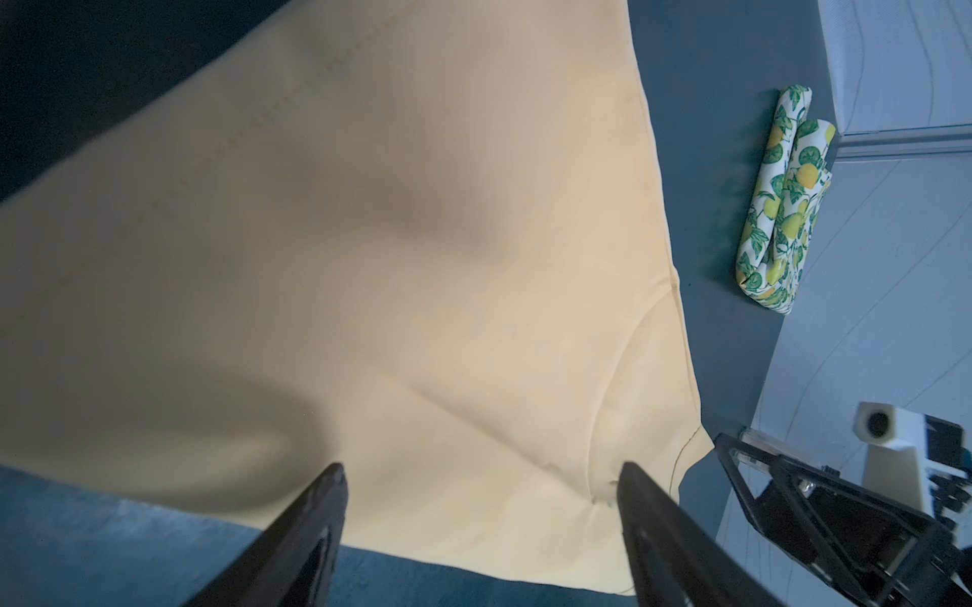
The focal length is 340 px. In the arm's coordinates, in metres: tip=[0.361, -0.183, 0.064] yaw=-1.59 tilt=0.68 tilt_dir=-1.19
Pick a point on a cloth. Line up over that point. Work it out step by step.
Cloth: pixel (349, 262)
Spot straight below the gripper: (398, 407)
Error right in the image ≈ -0.015 m
Error up in the image ≈ 0.056 m
Image right, in the arm's axes = (cos(yaw), sin(yaw)) = (cos(-1.59), sin(-1.59)) = (-0.019, -1.000)
Image up, in the arm's axes = (-sin(yaw), cos(yaw)) = (1.000, -0.019)
Move = error right × image right + error up × image up = -0.015 × (-0.019, -1.000) + 0.056 × (1.000, -0.019) = (0.056, 0.014) m
New position = tip + move = (0.361, -0.183) + (0.056, 0.014) = (0.417, -0.169) m
Distance to move = √(0.056² + 0.014²) = 0.058 m
Lined up before the move (within 0.02 m)? 0.058 ≥ 0.02, so no
